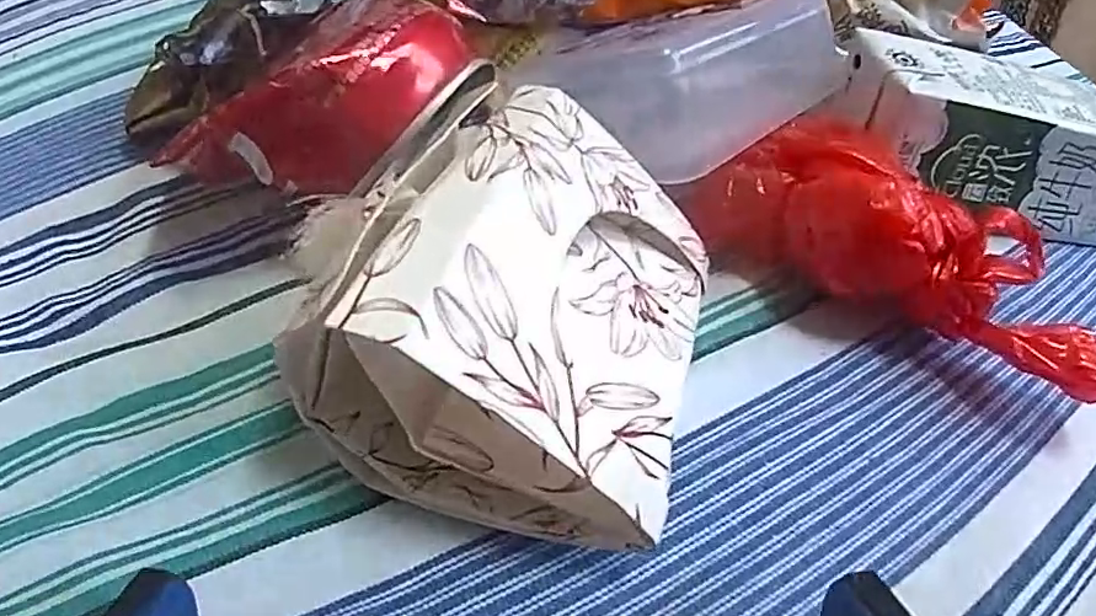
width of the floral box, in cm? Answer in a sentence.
The span of the floral box from edge to edge is 7.1 cm.
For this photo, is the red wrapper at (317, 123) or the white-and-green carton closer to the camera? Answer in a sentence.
Between the white-and-green carton and the red wrapper at (317, 123), the nearer to the camera turns out to be the red wrapper.
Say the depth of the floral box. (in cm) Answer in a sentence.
The floral box is at a depth of 12.0 cm.
